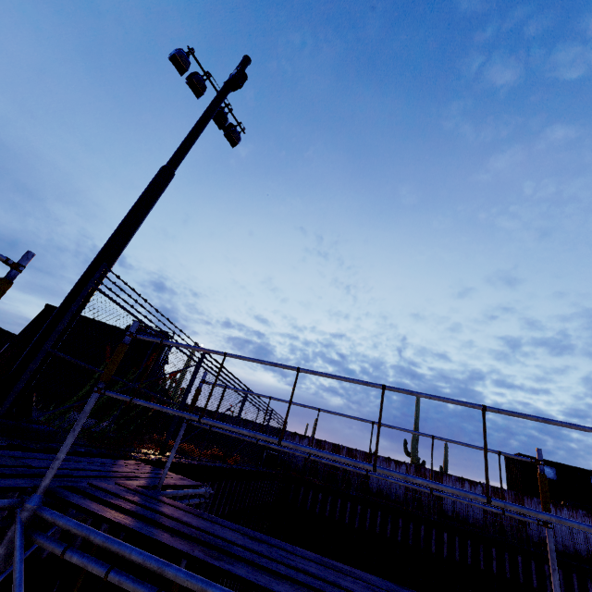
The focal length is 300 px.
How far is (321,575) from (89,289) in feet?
15.9

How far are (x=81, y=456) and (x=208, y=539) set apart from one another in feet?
11.0

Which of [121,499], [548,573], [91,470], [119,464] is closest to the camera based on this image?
[121,499]

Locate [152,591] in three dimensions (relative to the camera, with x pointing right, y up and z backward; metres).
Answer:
(-0.82, -1.68, -1.68)

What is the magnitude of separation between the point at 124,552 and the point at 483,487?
20732 millimetres

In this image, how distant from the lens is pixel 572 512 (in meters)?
15.4

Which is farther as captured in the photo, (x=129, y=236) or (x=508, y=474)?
(x=508, y=474)

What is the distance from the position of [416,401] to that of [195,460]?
2673cm

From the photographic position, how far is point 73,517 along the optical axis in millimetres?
2434

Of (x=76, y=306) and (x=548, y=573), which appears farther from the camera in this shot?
(x=548, y=573)

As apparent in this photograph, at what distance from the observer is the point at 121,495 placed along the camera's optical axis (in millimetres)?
2635

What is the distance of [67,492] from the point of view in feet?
7.53

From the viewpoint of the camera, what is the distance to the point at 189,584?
1670 millimetres

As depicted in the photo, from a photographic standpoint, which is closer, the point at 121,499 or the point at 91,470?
the point at 121,499

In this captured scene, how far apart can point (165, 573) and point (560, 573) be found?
19.2 metres

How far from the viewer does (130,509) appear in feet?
7.83

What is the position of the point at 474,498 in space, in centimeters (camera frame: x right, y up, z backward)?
(100, -113, -166)

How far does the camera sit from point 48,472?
2123 mm

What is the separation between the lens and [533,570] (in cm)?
1281

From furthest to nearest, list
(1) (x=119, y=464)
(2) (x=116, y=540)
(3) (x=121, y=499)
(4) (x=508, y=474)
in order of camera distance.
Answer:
1. (4) (x=508, y=474)
2. (1) (x=119, y=464)
3. (3) (x=121, y=499)
4. (2) (x=116, y=540)

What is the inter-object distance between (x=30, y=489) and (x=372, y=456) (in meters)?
19.3

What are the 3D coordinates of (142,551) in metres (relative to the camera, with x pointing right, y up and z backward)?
(-0.93, -1.56, -1.80)

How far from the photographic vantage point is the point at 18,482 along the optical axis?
7.29 ft
